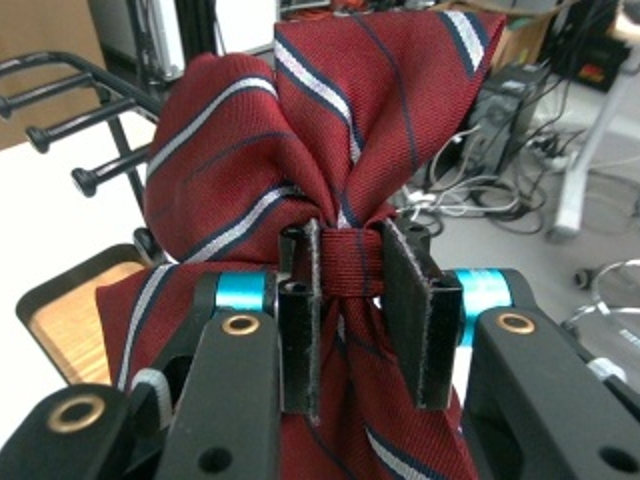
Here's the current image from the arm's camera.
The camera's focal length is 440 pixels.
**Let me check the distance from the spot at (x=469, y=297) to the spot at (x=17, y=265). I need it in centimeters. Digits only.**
41.9

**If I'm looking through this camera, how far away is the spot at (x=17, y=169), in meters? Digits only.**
0.489

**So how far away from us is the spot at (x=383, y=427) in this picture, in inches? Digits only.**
3.9

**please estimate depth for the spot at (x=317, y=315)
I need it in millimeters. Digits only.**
83

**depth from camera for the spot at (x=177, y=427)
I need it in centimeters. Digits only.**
4.9

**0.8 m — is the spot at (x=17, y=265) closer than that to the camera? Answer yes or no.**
Yes

